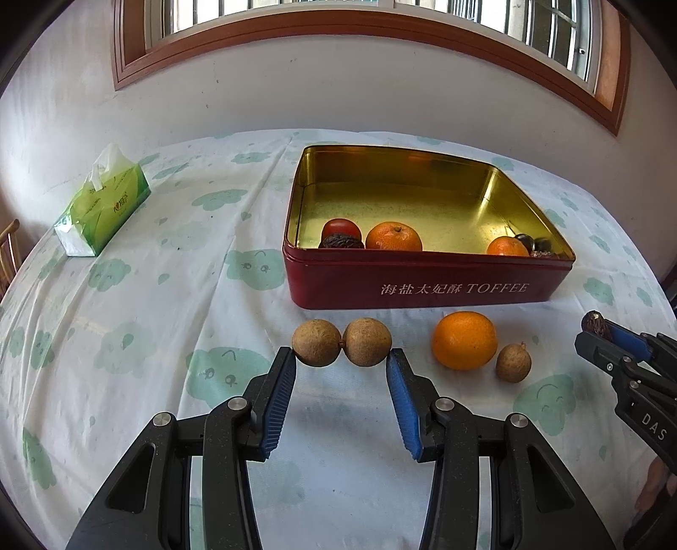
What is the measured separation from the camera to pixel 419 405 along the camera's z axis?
76mm

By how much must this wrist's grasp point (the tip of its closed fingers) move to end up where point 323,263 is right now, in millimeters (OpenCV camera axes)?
(-9, -47, 14)

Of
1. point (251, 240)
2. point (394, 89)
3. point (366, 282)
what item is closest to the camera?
point (366, 282)

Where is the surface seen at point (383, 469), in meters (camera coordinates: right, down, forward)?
(0.022, 0.095, 0.109)

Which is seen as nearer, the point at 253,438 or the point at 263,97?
the point at 253,438

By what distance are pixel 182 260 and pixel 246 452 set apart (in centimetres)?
19.4

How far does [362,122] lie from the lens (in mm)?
526

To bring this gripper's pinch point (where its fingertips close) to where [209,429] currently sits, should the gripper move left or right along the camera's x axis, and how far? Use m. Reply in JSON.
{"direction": "left", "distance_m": 0.038}

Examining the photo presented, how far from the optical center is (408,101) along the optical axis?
1.559 feet

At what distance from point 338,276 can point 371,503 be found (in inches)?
5.06

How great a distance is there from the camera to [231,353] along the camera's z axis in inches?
5.88

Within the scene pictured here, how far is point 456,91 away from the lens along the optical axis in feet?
1.428

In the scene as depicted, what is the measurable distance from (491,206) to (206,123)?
67.7cm

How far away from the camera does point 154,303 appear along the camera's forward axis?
6.69 inches

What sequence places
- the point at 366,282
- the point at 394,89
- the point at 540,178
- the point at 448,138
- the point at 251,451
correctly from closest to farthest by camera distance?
1. the point at 251,451
2. the point at 366,282
3. the point at 540,178
4. the point at 394,89
5. the point at 448,138

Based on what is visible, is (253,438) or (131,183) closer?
(253,438)

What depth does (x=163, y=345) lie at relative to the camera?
148 mm

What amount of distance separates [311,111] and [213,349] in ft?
1.896

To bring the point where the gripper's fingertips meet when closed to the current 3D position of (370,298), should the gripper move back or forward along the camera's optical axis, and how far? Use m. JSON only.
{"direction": "forward", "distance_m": 0.037}

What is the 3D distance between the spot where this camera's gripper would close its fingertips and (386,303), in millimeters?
56

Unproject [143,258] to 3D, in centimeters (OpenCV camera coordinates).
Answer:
(-19.6, -2.8, 20.3)

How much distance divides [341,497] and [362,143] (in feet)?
1.506

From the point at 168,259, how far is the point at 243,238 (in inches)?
3.02

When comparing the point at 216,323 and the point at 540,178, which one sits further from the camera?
the point at 540,178

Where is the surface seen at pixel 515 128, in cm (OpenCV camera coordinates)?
(45.3, -41.0, 46.9)

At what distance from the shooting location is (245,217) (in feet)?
0.798

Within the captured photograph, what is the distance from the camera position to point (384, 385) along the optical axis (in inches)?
5.57
